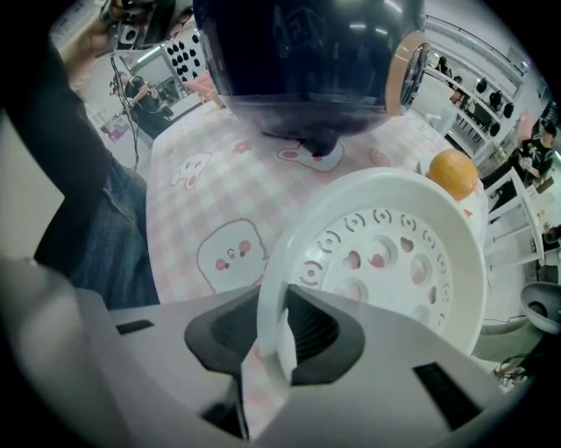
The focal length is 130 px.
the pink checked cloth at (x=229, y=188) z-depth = 0.17 m
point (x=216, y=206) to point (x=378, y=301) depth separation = 0.05 m
